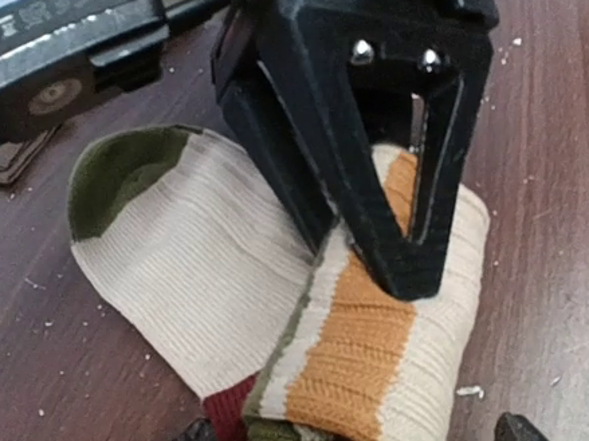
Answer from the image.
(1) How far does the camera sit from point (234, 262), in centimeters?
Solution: 16.3 centimeters.
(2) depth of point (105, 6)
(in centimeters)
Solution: 8.9 centimeters.
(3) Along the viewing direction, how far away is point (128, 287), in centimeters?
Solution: 16.9 centimeters.
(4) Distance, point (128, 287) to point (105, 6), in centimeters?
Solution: 11.1 centimeters.
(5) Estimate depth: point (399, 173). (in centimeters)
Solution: 11.6 centimeters.
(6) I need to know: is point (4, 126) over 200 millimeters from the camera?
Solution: No.
